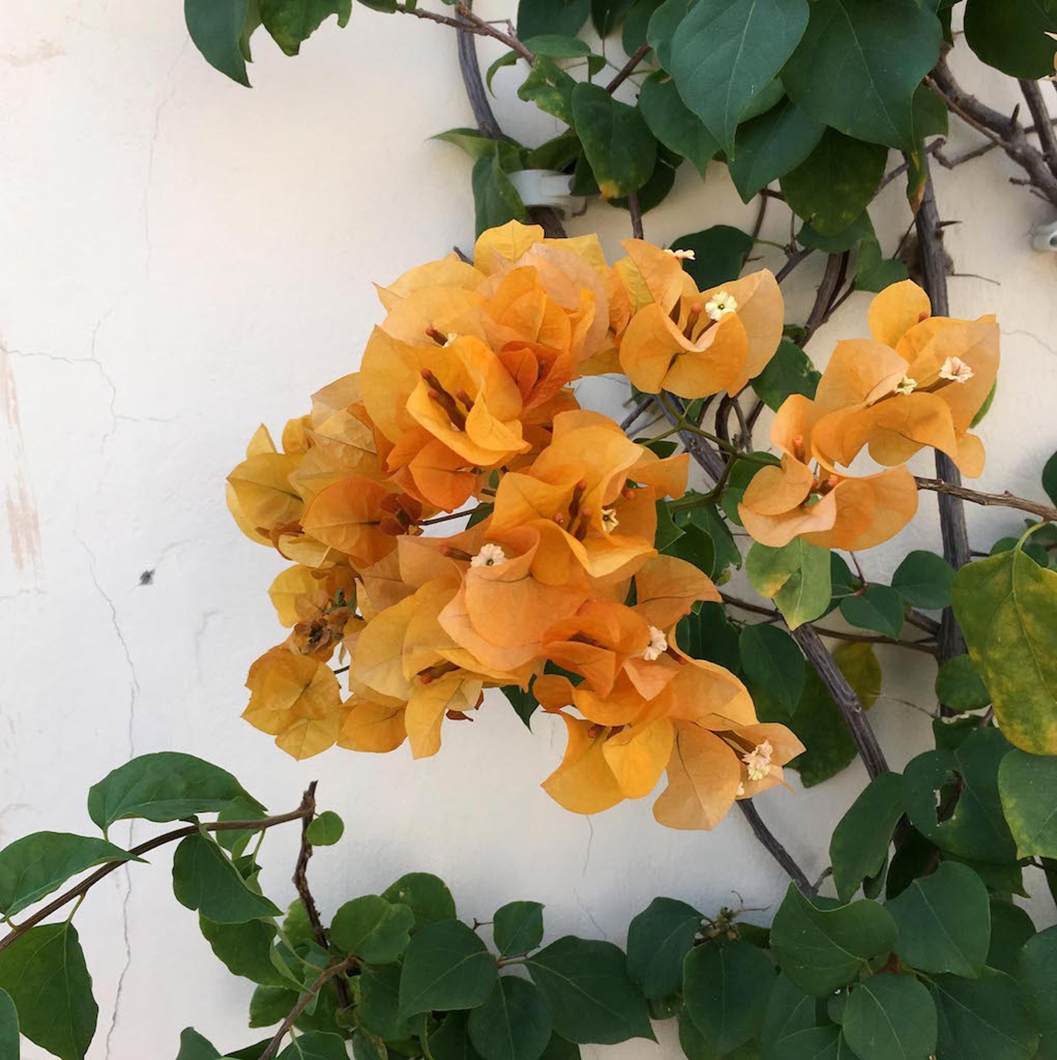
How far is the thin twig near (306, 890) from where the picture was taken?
about 0.466m

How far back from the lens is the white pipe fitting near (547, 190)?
about 0.514m

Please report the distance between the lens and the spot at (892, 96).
about 0.412m

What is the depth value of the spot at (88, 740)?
about 0.517m

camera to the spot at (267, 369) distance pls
about 0.520m

